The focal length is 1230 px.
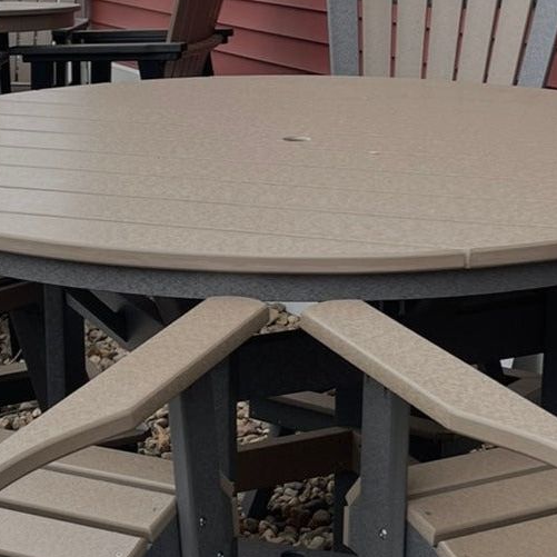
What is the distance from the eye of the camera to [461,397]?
1.21m

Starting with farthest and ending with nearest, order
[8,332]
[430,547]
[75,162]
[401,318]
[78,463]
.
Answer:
[8,332] > [401,318] > [75,162] > [78,463] > [430,547]

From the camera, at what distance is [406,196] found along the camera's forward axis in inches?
71.1

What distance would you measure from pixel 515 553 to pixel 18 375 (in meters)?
1.92

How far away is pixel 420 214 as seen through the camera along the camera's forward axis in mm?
1696

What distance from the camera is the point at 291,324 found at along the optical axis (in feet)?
11.9

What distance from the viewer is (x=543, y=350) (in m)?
2.57

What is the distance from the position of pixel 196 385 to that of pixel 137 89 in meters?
1.54

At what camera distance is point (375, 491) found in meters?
1.48

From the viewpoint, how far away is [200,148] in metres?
2.18

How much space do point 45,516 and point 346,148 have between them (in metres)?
0.92

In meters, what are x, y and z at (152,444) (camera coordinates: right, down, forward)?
(-0.35, 0.46, 3.40)

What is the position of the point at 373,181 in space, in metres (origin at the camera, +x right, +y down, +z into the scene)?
(0.14, -0.14, 1.91)

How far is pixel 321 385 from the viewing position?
2233 millimetres

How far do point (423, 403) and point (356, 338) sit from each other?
7.2 inches

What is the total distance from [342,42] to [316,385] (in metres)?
1.72

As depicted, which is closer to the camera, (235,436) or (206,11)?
(235,436)

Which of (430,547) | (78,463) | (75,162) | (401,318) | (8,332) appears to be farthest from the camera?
(8,332)

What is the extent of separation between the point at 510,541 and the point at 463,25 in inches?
90.4

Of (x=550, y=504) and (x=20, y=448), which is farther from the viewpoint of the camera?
(x=550, y=504)

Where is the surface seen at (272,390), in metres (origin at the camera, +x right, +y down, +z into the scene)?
(-0.01, 0.20, 2.17)

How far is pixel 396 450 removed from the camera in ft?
4.77

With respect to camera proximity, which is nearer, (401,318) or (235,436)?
(235,436)
